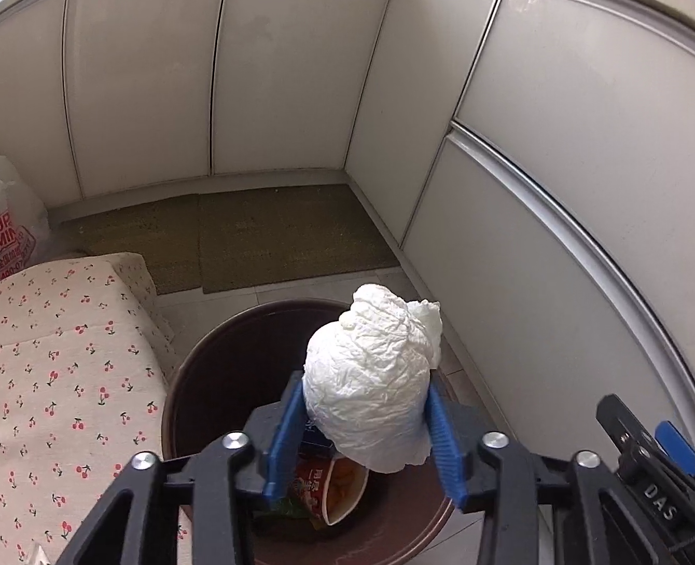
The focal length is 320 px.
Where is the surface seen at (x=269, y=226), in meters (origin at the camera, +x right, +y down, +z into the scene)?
(-0.207, -0.149, 0.823)

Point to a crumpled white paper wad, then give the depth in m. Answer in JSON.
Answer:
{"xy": [373, 377], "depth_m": 0.102}

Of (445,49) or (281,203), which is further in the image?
(281,203)

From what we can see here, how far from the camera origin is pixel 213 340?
0.854 ft

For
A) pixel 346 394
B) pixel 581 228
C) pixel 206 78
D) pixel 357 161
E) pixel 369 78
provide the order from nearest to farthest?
pixel 346 394 < pixel 581 228 < pixel 206 78 < pixel 369 78 < pixel 357 161

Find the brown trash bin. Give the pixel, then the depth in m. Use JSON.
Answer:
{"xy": [206, 352], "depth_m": 0.254}

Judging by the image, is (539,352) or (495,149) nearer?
(539,352)

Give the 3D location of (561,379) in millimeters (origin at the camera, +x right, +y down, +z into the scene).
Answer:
(295, 130, 354)

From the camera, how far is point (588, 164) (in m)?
0.286

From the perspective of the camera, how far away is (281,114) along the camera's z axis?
748 mm

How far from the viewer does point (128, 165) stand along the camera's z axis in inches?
26.11

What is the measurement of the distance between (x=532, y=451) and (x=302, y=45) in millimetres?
967

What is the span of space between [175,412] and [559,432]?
19.02 inches

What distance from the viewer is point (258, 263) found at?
726mm

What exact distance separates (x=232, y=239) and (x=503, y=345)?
649 millimetres

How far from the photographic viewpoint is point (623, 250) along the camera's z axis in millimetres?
260

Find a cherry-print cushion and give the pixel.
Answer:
(44, 382)

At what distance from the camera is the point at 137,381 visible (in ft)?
0.798

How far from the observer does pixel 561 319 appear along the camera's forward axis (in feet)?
1.159

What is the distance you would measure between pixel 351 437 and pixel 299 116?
0.842m
